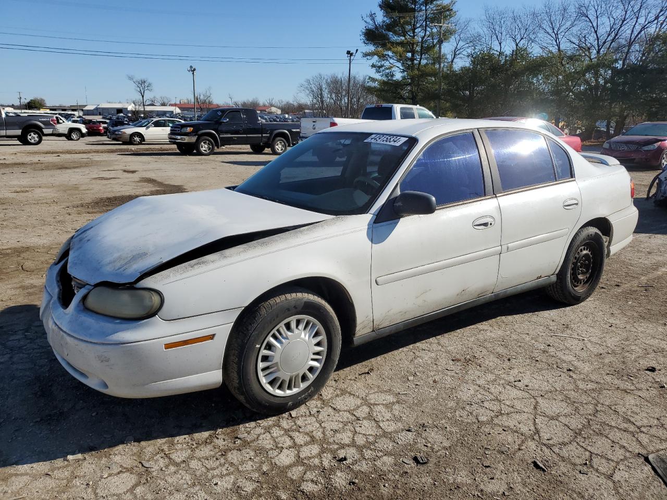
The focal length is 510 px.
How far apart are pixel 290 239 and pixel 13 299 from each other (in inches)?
123

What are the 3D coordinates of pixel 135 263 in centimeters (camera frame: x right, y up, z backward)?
(-103, -7, -267)

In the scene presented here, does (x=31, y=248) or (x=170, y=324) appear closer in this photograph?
(x=170, y=324)

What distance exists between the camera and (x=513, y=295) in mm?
4586

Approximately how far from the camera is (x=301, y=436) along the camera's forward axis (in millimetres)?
2766

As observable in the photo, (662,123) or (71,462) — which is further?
(662,123)

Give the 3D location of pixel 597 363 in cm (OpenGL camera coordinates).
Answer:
(186, -80, -362)

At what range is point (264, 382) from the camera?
111 inches

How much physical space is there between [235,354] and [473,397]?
1.50 meters

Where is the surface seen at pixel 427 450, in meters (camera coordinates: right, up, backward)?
(0.48, -1.04, -2.65)

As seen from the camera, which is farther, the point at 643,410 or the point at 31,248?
the point at 31,248

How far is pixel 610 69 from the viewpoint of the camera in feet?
115

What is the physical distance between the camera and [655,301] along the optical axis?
189 inches

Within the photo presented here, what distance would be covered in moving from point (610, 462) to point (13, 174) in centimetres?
1482

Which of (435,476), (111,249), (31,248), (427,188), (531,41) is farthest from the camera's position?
(531,41)

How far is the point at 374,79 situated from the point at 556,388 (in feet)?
139

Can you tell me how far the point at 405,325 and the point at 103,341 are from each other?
1860 mm

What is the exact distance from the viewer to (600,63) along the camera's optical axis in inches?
1380

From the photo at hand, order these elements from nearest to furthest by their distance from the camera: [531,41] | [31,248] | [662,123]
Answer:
[31,248]
[662,123]
[531,41]

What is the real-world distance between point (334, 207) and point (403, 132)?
2.72 ft

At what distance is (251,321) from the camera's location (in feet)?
8.79

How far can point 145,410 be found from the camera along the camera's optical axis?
2.99m

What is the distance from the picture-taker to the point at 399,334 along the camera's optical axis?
4.06m
